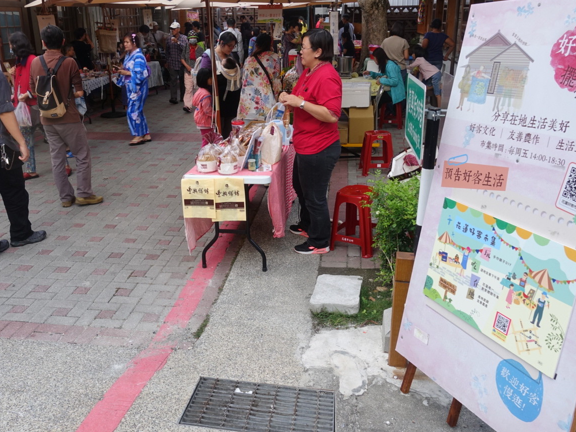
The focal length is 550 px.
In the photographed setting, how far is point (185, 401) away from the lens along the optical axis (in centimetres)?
306

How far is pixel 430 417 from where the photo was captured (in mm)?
2923

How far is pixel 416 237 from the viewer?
317cm

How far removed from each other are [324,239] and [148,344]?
1.87 metres

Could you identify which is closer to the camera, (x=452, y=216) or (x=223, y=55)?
(x=452, y=216)

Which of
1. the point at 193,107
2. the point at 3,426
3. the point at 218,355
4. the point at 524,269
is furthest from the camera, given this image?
the point at 193,107

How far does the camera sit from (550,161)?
213cm

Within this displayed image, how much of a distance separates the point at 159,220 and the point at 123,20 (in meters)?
14.3

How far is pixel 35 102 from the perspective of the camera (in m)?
6.79

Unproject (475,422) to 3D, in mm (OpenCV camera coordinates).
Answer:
(949, 1049, 2888)

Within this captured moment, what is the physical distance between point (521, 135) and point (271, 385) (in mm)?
1927

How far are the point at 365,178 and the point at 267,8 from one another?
4995mm

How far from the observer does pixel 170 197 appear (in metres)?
6.56

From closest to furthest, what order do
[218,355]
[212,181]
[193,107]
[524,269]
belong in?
[524,269] < [218,355] < [212,181] < [193,107]

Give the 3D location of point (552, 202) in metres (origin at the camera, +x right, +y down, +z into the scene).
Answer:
(0.99, -0.05, 2.13)

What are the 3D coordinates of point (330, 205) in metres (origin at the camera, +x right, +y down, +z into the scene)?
(0.46, -0.12, 6.12)

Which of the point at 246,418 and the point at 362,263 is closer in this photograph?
the point at 246,418

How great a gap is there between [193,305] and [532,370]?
2.52 meters

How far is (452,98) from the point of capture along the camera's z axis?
2598 millimetres

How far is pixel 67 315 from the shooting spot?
3.95m

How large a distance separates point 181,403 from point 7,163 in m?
2.99

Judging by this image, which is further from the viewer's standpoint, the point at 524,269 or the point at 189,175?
the point at 189,175

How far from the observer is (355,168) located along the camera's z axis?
7568 millimetres
